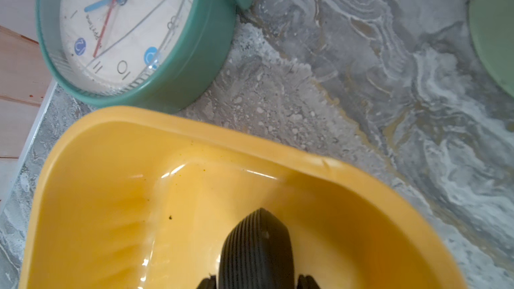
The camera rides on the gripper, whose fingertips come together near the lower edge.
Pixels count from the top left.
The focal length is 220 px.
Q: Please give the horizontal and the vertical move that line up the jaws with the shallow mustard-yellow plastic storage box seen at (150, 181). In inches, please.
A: 2.8 inches left / 0.3 inches up.
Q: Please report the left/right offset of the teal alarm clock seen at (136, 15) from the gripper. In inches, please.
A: 2.6 inches left.
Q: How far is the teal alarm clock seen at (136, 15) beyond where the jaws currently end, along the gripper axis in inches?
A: Roughly 3.3 inches.
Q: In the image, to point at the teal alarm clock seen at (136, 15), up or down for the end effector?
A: Up.
